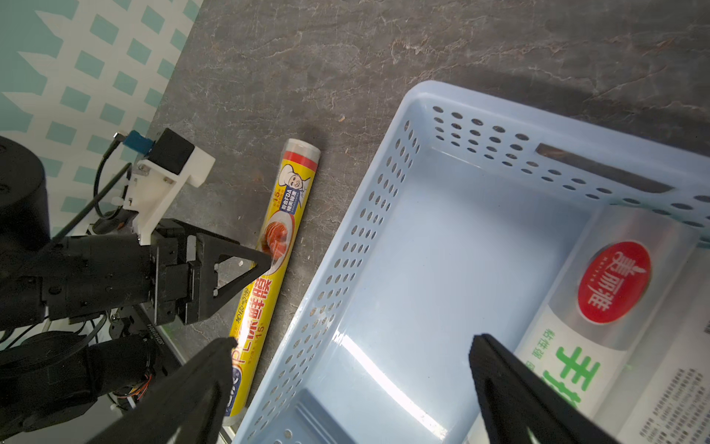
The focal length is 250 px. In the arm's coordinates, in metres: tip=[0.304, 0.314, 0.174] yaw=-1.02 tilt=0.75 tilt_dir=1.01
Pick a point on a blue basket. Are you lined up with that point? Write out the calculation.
Blue basket: at (482, 190)
Spot straight below the gripper: (415, 305)
Gap right in the picture ≈ 0.066 m
Gap up in the picture ≈ 0.100 m
Picture right, in the arm's axes = (cos(yaw), sin(yaw)) = (cos(-1.02), sin(-1.02)) = (0.523, -0.852)
Picture up, in the arm's axes = (-sin(yaw), cos(yaw)) = (0.852, 0.523)
Move = gap right × picture right + gap up × picture up = 0.066 × (0.523, -0.852) + 0.100 × (0.852, 0.523) = (0.120, -0.004) m
Target = tip + move = (0.304, 0.314) + (0.120, -0.004) = (0.424, 0.310) m
Length of the move = √(0.120² + (-0.004)²) = 0.120 m
Lined up (within 0.02 m)? 0.120 ≥ 0.02, so no
